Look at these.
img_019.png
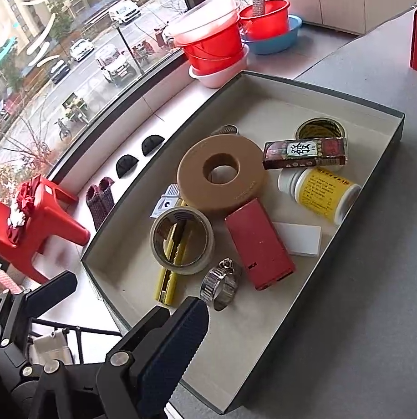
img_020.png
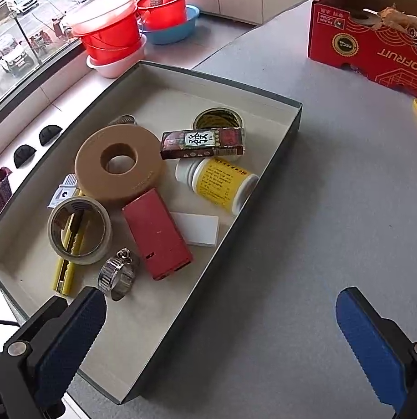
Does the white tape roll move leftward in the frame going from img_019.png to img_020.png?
yes
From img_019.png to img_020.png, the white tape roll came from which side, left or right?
right
